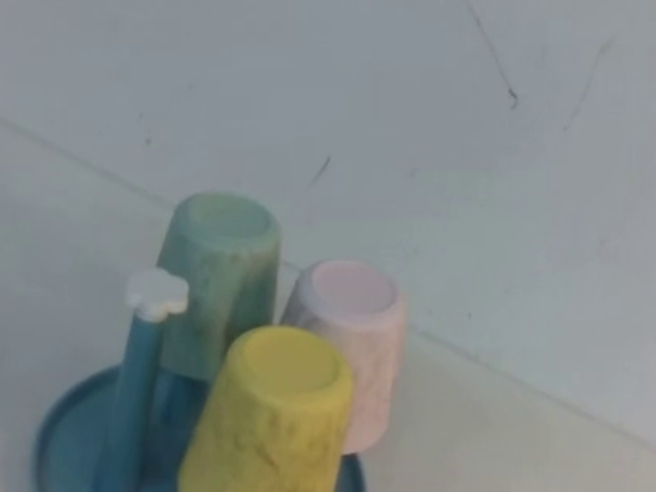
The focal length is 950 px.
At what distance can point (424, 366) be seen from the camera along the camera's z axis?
2.192 feet

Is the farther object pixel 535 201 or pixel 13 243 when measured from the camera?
pixel 13 243

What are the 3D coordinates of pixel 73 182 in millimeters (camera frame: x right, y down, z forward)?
(-199, -49, 760)

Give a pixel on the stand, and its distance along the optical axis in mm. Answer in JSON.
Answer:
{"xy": [78, 470], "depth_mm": 517}

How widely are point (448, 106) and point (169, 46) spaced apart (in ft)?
0.71

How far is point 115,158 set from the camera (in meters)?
0.77

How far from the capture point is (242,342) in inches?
16.68

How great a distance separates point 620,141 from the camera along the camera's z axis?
1.901 feet

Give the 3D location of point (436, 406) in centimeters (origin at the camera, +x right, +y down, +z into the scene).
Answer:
(7.3, 10.8, 63.6)

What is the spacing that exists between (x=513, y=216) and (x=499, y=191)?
0.063ft

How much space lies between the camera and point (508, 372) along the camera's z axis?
2.233 feet

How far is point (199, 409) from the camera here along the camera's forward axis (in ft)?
1.82

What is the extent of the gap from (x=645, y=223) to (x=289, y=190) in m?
0.25

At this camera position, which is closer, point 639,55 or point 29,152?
point 639,55

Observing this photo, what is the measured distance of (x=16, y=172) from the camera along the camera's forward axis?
0.75m

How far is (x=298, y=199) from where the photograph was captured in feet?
2.32

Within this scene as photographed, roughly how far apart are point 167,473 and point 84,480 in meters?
0.04
